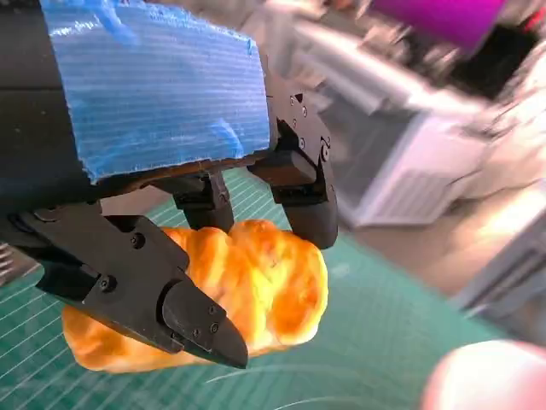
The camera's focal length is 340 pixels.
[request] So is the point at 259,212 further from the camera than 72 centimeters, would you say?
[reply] nope
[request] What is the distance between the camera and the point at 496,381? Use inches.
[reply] Seen from the camera, the point at 496,381 lies at a depth of 7.2 inches.
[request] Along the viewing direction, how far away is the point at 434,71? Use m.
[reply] From the viewpoint of this photo, the point at 434,71 is 1.347 meters away.
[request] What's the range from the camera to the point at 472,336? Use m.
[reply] The distance from the camera to the point at 472,336 is 0.320 meters.
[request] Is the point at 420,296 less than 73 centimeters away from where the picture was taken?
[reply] yep
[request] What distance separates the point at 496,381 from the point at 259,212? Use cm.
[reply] The real-world distance between the point at 496,381 and the point at 259,212 is approximately 23.7 centimeters.
